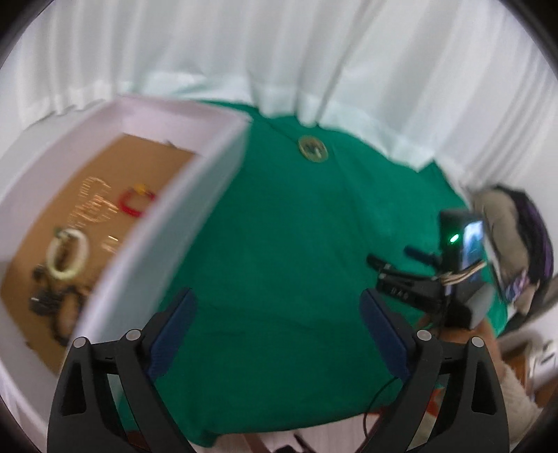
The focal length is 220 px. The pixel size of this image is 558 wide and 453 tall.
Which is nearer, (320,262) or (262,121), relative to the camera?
(320,262)

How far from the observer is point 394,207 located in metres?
0.442

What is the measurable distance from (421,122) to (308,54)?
0.402 metres

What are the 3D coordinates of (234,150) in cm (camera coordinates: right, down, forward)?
(-6.5, -12.2, 31.4)

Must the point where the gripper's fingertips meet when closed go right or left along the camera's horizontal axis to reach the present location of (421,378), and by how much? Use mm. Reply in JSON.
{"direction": "right", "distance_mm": 45}

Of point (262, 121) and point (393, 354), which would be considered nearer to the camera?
point (393, 354)

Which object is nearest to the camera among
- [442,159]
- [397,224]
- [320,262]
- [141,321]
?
[141,321]

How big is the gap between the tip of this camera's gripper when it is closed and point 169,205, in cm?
12.7

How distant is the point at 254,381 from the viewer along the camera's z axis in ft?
0.614

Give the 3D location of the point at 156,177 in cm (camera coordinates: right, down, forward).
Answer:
(-20.6, -8.6, 31.8)

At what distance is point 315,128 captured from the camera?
56.8 cm

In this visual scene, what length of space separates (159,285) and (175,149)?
282 millimetres

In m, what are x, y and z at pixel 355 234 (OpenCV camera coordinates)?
(0.136, 0.010, 0.357)

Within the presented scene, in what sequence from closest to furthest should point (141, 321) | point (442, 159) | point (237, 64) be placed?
point (141, 321) → point (237, 64) → point (442, 159)

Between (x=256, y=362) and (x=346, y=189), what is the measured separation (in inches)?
14.34

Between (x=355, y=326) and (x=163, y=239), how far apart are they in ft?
0.839

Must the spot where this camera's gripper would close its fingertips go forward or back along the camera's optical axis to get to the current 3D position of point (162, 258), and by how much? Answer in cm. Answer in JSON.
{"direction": "forward", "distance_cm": 6.8}

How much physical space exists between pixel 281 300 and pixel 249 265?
0.061 metres

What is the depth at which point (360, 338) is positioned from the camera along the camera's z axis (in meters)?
0.244

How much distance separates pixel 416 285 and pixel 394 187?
395 mm

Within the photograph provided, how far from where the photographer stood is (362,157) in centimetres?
54.1

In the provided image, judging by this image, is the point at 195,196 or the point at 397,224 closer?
the point at 195,196

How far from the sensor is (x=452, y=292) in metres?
0.144

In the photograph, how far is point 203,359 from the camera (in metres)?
0.187

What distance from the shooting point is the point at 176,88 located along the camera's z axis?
48.0 cm

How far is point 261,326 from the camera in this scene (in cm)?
22.7

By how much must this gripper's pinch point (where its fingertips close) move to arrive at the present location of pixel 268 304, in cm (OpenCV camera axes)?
(-1.0, 5.6, 11.7)
